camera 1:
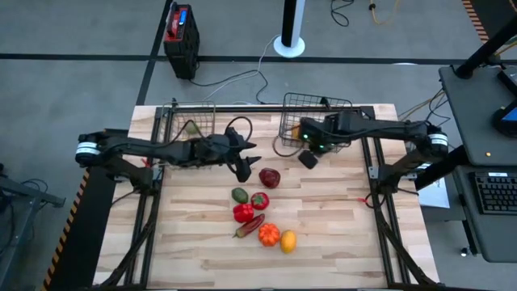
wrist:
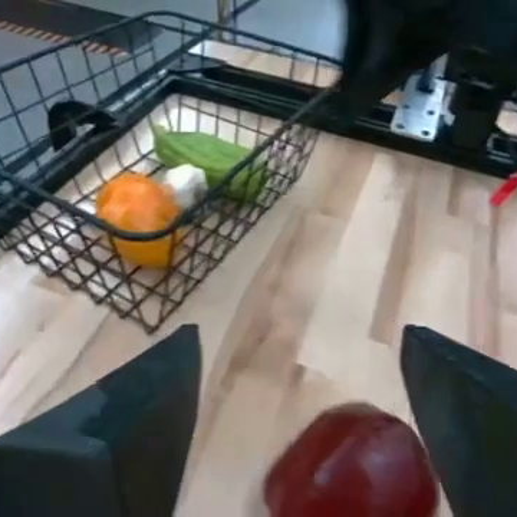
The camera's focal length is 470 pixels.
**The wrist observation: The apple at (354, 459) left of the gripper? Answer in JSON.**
{"answer": false}

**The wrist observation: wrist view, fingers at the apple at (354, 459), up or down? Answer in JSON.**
{"answer": "down"}

